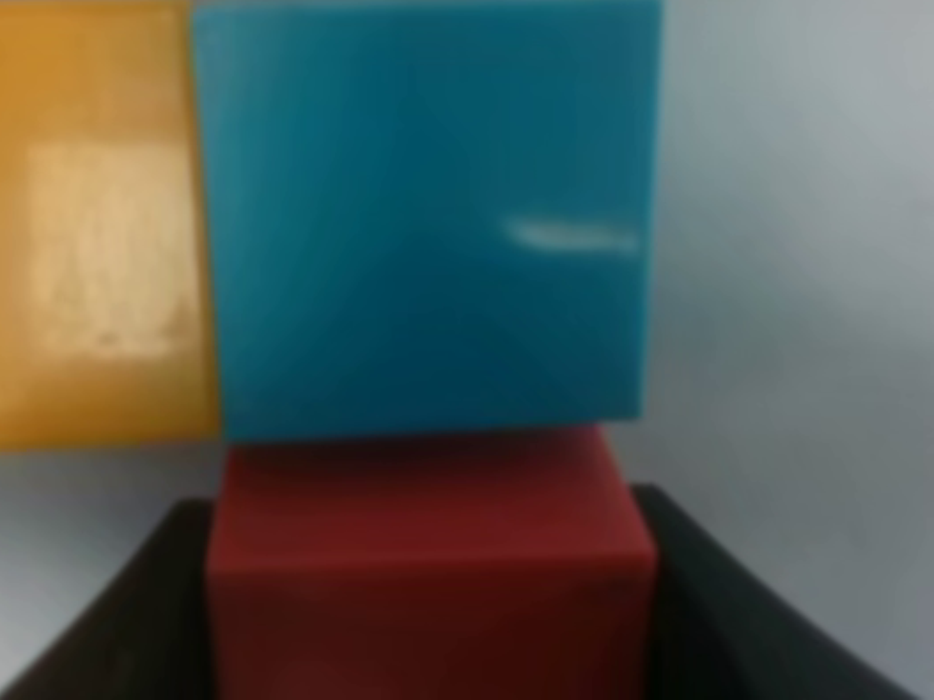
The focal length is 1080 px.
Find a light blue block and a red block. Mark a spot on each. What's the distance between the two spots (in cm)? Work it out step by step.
Light blue block: pixel (428, 169), depth: about 10.0 cm
Red block: pixel (364, 610), depth: about 10.9 cm
Offset in the image plane: about 4.4 cm
Depth offset = 10.9 - 10.0 = 0.9 cm
Distance = sqrt(offset in the image plane^2 + depth offset^2) = sqrt(4.4^2 + 0.9^2) = 4.5 cm
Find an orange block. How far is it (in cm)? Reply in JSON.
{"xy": [6, 287], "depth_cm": 10.0}
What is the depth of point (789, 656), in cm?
10.1
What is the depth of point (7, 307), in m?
0.101
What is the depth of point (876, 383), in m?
0.134
